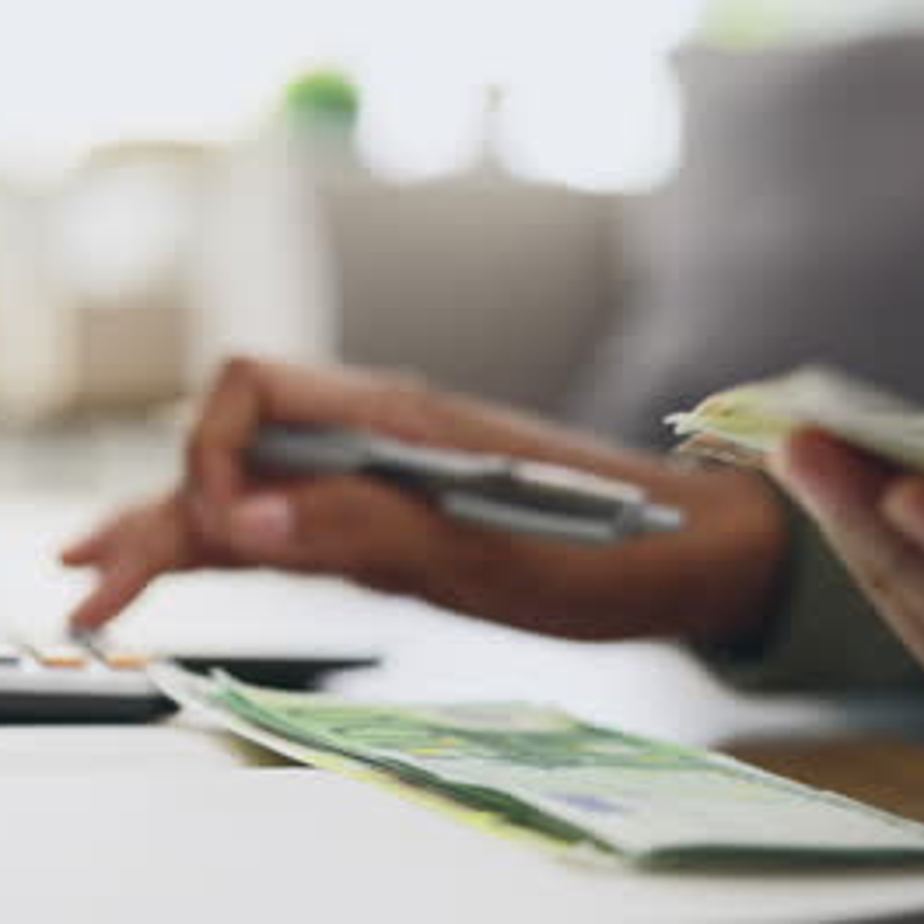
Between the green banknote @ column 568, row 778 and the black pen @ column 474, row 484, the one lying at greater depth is the black pen.
